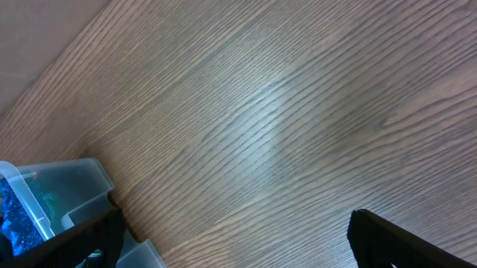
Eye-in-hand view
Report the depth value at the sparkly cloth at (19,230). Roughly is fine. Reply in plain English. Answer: From where the picture was taken, the sparkly cloth is about 305 millimetres away.
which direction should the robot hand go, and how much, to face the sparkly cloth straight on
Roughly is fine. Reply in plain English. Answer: To line the gripper up with the sparkly cloth, it should move 277 millimetres left and 168 millimetres down.
